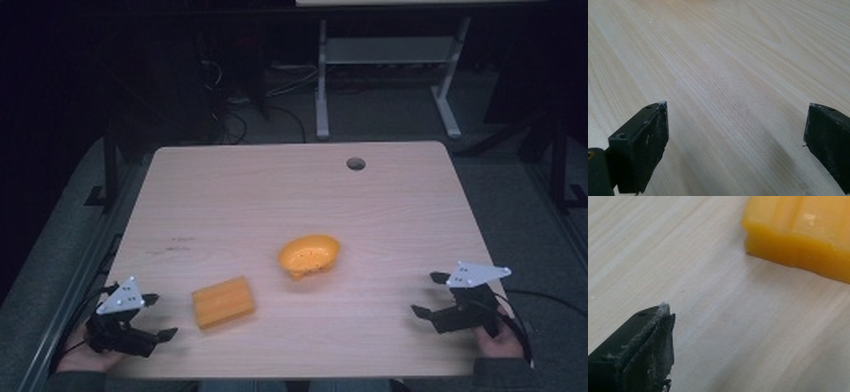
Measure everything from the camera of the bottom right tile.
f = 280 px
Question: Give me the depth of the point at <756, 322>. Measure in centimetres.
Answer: 14.2

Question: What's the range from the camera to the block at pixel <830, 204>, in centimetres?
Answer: 13.0

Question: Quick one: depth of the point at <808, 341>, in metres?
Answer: 0.134

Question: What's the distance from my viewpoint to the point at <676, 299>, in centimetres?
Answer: 15.4

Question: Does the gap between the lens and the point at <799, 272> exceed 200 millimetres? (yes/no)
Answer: no

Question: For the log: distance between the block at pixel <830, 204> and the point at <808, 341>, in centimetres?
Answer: 6.8

